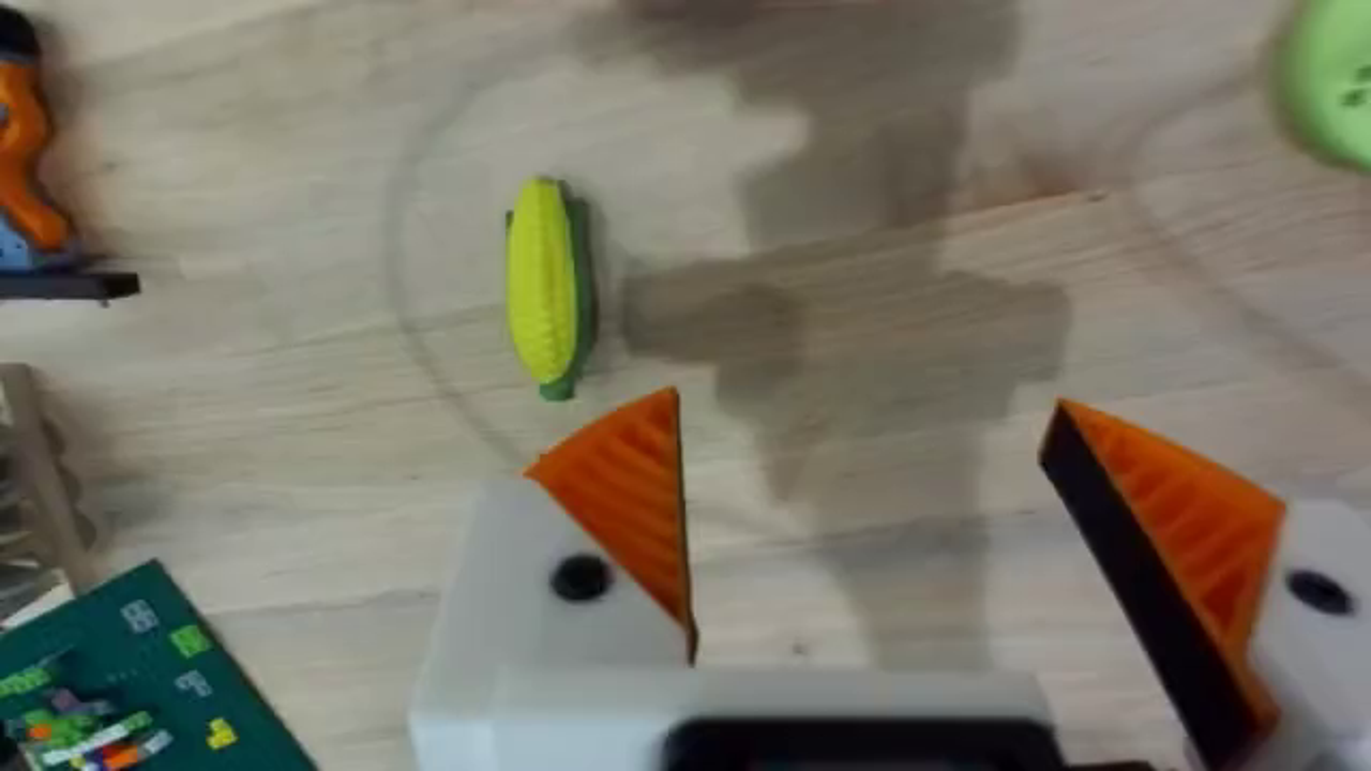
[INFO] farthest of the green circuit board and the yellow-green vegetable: The green circuit board.
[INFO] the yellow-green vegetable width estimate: 0.038 metres.
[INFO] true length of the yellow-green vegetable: 0.093 metres.
